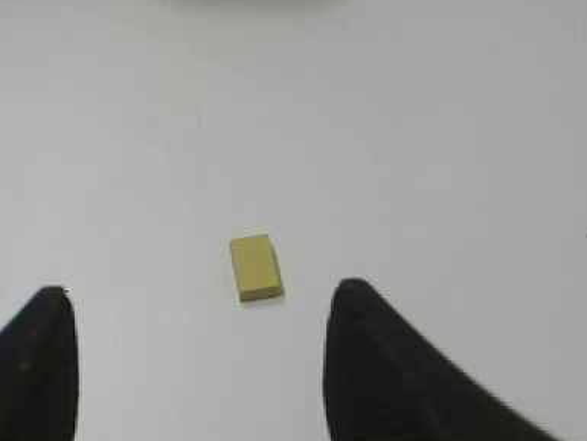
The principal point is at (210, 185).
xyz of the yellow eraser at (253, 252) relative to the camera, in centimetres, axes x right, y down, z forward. (2.2, 3.4, 37.7)
